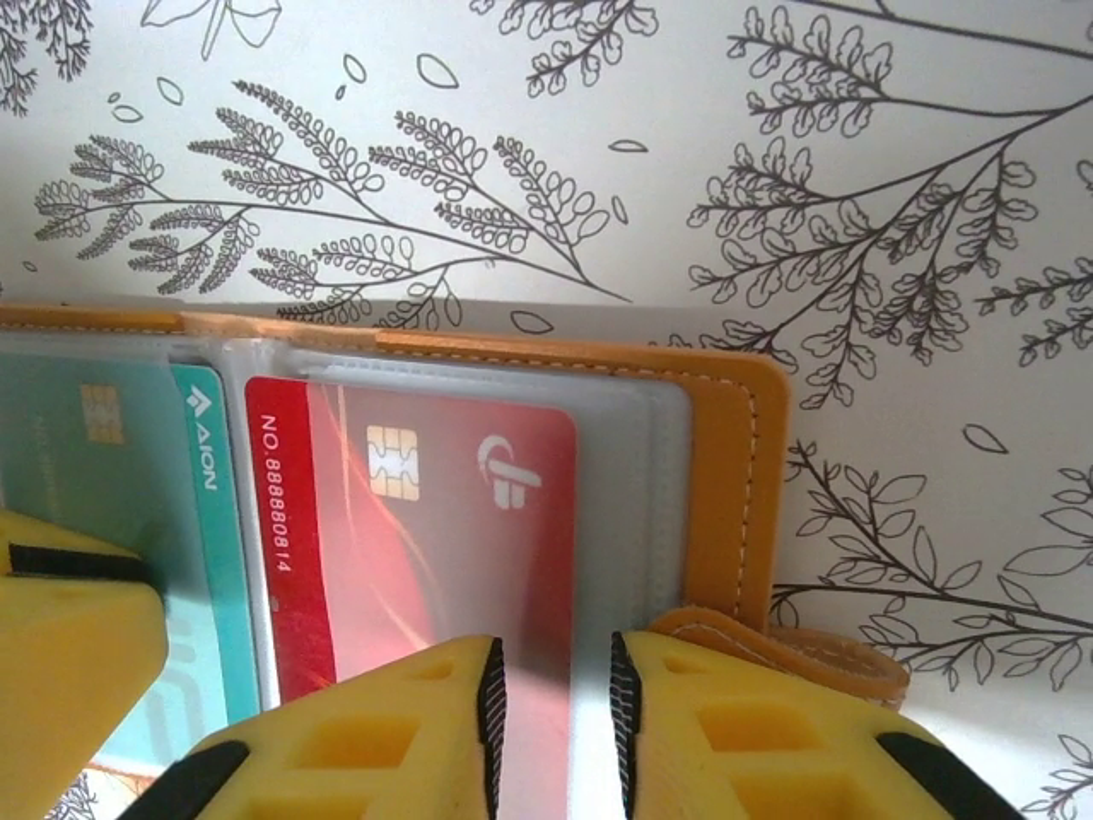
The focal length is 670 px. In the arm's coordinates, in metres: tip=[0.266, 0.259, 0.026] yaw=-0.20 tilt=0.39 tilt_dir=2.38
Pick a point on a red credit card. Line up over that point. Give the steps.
Red credit card: pixel (427, 513)
Where the gripper would land: (568, 648)
Error right in the image ~ -0.021 m
Error up in the image ~ 0.019 m
Image right, in the arm's axes = (cos(yaw), sin(yaw)) = (cos(-0.20), sin(-0.20)) = (0.980, -0.199)
Image up, in the arm's axes = (-sin(yaw), cos(yaw)) = (0.199, 0.980)
Move = error right * image right + error up * image up = -0.021 * (0.980, -0.199) + 0.019 * (0.199, 0.980) = (-0.017, 0.023) m
Target = tip + move = (0.266, 0.259) + (-0.017, 0.023) = (0.249, 0.282) m
Distance to move = sqrt((-0.017)**2 + 0.023**2) = 0.029 m
Lined up to begin with (within 0.02 m)? 0.029 >= 0.02, so no
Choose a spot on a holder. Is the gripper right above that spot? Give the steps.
Holder: pixel (735, 445)
Where the gripper would land: (568, 648)
Error right in the image ~ 0.021 m
Error up in the image ~ 0.031 m
Image right, in the arm's axes = (cos(yaw), sin(yaw)) = (cos(-0.20), sin(-0.20)) = (0.980, -0.199)
Image up, in the arm's axes = (-sin(yaw), cos(yaw)) = (0.199, 0.980)
Move = error right * image right + error up * image up = 0.021 * (0.980, -0.199) + 0.031 * (0.199, 0.980) = (0.027, 0.026) m
Target = tip + move = (0.266, 0.259) + (0.027, 0.026) = (0.293, 0.285) m
Distance to move = sqrt(0.027**2 + 0.026**2) = 0.037 m
Lined up (within 0.02 m)? 0.037 >= 0.02, so no
